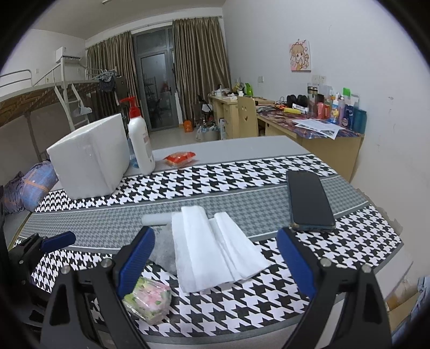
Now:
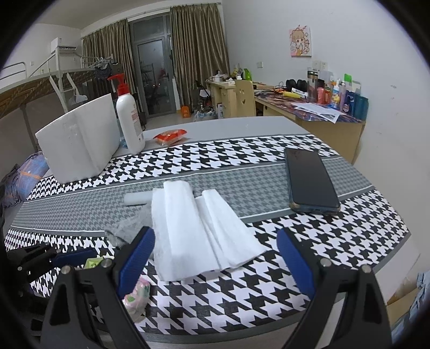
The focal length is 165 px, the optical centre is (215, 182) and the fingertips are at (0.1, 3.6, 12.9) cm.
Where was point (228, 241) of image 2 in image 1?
[238, 257]
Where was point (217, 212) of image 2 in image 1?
[228, 233]
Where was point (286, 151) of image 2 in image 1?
[287, 172]
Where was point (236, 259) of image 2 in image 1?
[246, 272]
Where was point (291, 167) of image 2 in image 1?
[292, 188]
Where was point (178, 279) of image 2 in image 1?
[197, 290]
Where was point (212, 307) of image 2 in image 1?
[227, 312]
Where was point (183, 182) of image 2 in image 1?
[199, 207]
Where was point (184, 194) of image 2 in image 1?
[200, 218]
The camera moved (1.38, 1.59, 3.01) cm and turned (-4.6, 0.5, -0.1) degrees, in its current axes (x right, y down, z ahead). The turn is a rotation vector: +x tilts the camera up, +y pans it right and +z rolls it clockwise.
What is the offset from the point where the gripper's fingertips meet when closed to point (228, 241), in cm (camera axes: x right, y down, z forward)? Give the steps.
Same point in image 1: (238, 257)
Lens distortion: small
Corrected for the turn = (238, 257) rotated by (4.6, -0.5, 0.1) degrees = (236, 242)
Shift in x = 236 − 228 = 8 px, too small to triangulate
Depth by eye ≈ 15.6 cm
Right of the camera ≈ 1.3 cm
Down from the camera ≈ 5.8 cm
From the fingertips = (right, down, depth) − fingertips = (1.3, 5.8, 15.6) − (0.1, 3.6, 12.9) = (1.2, 2.2, 2.7) cm
Between the fingers? no
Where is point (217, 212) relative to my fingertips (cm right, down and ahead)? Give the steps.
Same point in image 1: (228, 233)
Lens distortion: small
Corrected for the turn = (228, 233) rotated by (4.6, -0.5, 0.1) degrees = (226, 219)
Shift in x = 226 − 217 = 9 px, too small to triangulate
Depth by eye ≈ 19.1 cm
Right of the camera = (x − centre x) × depth ÷ focal length = (217 − 215) × 19.1 ÷ 165 = 0.2 cm
Down from the camera = (y − centre y) × depth ÷ focal length = (212 − 182) × 19.1 ÷ 165 = 3.5 cm
From the fingertips = (right, down, depth) − fingertips = (0.2, 3.5, 19.1) − (0.1, 3.6, 12.9) = (0.1, -0.1, 6.2) cm
Between the fingers? no
